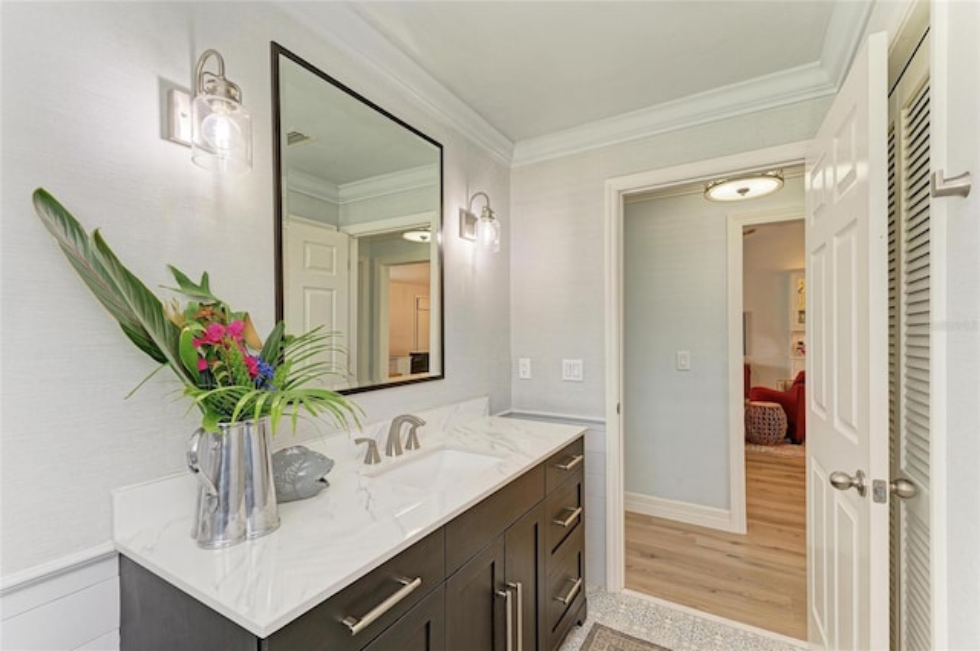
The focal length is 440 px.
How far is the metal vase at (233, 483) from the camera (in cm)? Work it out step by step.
Endpoints: (231, 423), (231, 546)
Real size ~ 25.8 cm
Apparent size = 546 - 423 = 123 px
Depth = focal length * real size / apparent size = 440 * 25.8 / 123 = 92.3 cm
